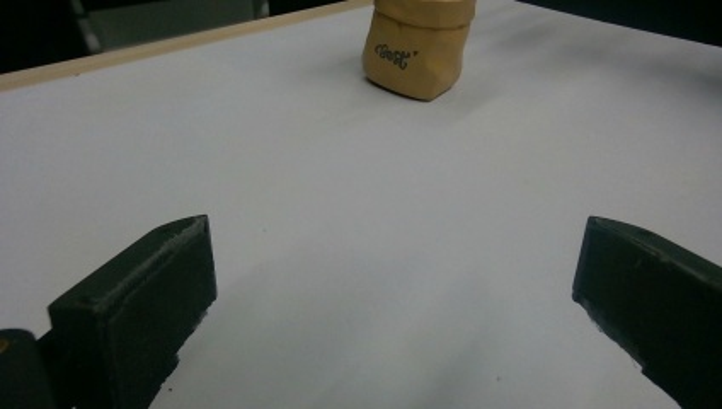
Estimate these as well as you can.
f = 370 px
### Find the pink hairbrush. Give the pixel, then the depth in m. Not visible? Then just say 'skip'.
skip

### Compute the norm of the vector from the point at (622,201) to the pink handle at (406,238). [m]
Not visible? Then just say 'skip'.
skip

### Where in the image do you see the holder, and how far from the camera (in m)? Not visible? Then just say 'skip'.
(418,53), 0.280 meters

